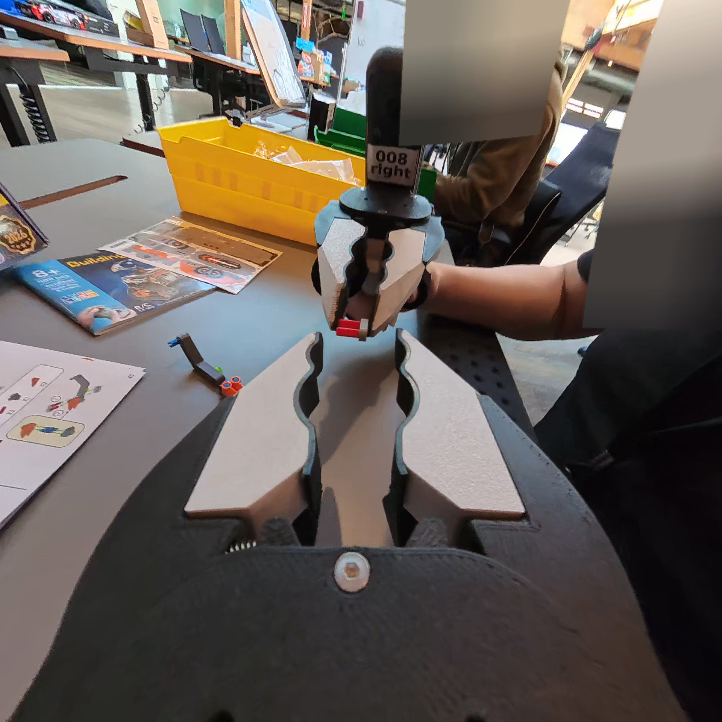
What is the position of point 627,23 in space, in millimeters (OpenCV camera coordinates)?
(3903, -4946, 4444)

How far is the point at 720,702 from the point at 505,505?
0.708ft

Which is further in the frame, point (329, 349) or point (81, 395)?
point (329, 349)

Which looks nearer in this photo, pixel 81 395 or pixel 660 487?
pixel 660 487

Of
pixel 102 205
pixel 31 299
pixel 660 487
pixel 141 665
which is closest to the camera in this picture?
pixel 141 665

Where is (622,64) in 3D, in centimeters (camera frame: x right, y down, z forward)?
(404.6, -460.0, 469.3)

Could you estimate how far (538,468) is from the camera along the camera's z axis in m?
0.071

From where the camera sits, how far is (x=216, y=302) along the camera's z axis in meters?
0.327

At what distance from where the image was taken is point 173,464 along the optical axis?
0.239 feet

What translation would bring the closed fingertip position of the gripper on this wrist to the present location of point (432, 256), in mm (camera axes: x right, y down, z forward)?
(47, -54, 45)

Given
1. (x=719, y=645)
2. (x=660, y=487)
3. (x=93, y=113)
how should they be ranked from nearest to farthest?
(x=719, y=645) → (x=660, y=487) → (x=93, y=113)

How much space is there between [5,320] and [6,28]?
7.487 feet

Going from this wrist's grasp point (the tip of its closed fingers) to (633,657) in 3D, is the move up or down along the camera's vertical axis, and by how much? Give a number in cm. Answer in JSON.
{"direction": "down", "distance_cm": 5.8}

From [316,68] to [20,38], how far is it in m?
4.884

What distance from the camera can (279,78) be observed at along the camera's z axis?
3.403ft

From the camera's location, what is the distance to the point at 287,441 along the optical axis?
79 millimetres

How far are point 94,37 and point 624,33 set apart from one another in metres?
6.899

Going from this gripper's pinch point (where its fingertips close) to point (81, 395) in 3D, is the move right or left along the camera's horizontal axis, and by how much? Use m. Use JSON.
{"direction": "left", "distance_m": 0.197}

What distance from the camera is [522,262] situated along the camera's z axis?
1.069 meters

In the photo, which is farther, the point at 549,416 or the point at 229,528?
the point at 549,416

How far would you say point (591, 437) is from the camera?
9.58 inches

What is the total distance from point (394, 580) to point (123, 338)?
0.305m

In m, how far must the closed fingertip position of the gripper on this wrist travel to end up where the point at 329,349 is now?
0.166

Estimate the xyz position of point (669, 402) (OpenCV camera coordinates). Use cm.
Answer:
(19.7, 2.6, 19.3)

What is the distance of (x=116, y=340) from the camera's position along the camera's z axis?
0.847 feet

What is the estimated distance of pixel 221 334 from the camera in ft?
0.962

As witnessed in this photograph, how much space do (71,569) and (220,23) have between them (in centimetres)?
766.8
